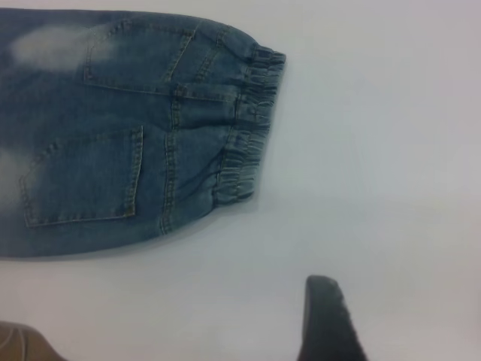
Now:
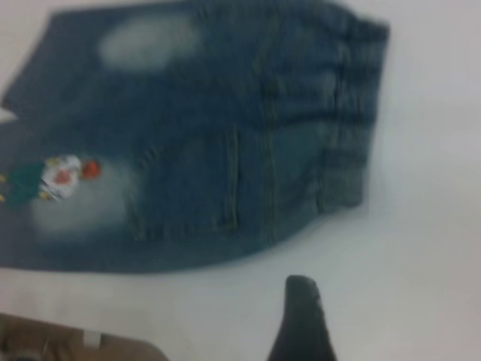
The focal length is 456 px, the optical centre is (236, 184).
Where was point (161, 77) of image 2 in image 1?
[72, 77]
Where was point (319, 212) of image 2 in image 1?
[214, 203]
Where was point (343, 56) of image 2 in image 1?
[244, 75]
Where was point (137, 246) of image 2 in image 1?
[27, 231]
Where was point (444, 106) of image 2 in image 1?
[325, 124]
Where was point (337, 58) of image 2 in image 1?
[240, 76]
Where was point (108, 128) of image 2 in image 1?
[10, 119]
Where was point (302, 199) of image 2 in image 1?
[200, 192]
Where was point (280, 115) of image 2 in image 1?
[186, 119]
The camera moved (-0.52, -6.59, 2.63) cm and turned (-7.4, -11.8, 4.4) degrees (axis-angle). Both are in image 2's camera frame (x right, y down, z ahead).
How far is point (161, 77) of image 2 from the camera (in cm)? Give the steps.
Same point in image 1: (72, 77)
Lens distortion: small
Corrected for the turn = (72, 77) rotated by (7.4, 11.8, -4.4) degrees = (158, 29)
Shift in y = 29 − 77 = -48 px
Pixels from centre = 29 − 184 = -155 px
Depth = (focal length × move down − pixels from centre × move ahead) ÷ shift = (456 × (-6.59) − (-155) × 2.63) ÷ (-48) = (-3005.04 − (-407.65)) ÷ (-48) = -2597.39 ÷ (-48) = 54.1 cm
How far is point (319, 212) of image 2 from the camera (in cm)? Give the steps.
Same point in image 1: (214, 203)
Lens distortion: small
Corrected for the turn = (214, 203) rotated by (7.4, 11.8, -4.4) degrees = (308, 142)
Shift in y = 142 − 212 = -70 px
Pixels from centre = 142 − 184 = -42 px
Depth = (focal length × move down − pixels from centre × move ahead) ÷ shift = (456 × (-6.59) − (-42) × 2.63) ÷ (-70) = (-3005.04 − (-110.46)) ÷ (-70) = -2894.58 ÷ (-70) = 41.4 cm
